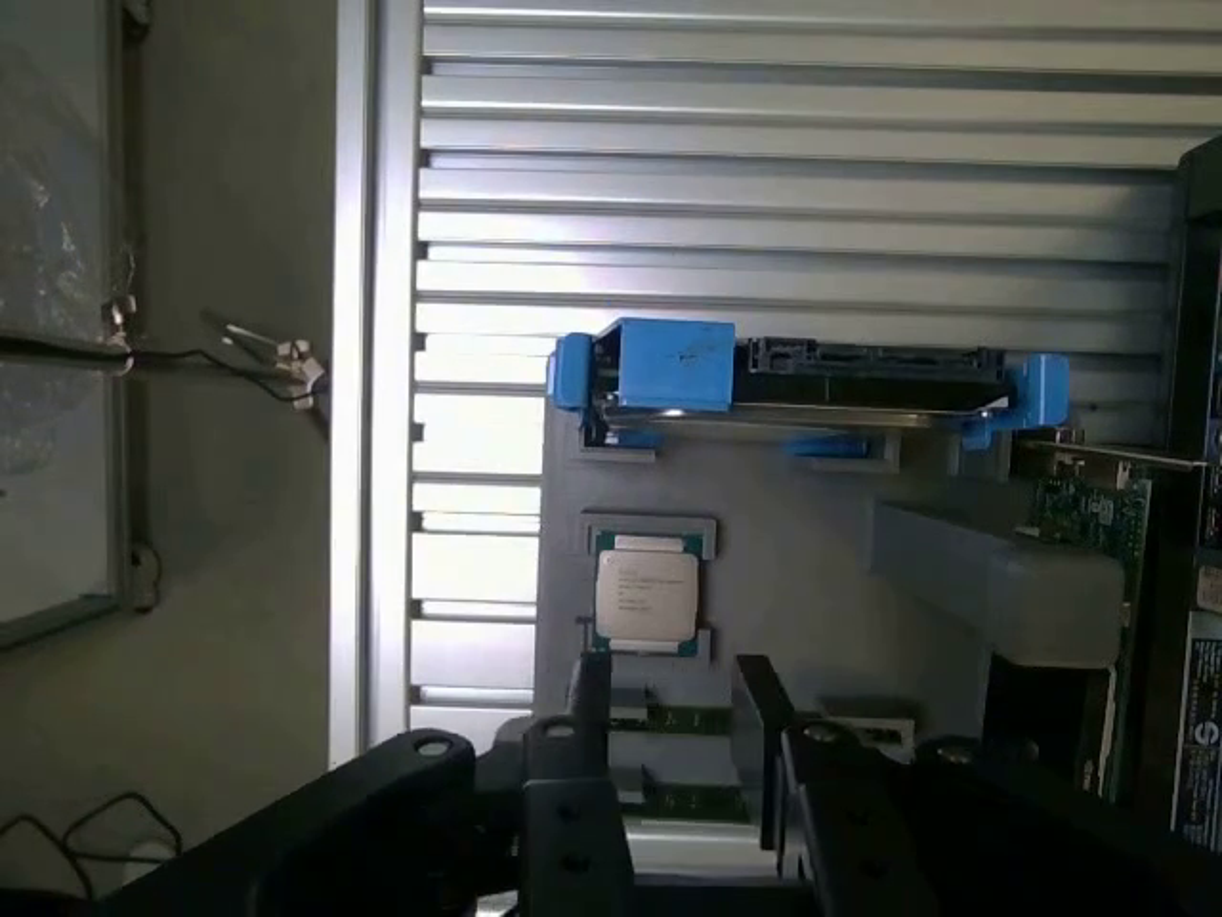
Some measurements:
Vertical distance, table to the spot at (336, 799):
24.4 centimetres.
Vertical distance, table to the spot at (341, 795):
24.3 centimetres.
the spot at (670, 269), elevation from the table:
0.0 centimetres.
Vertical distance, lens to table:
33.1 centimetres.
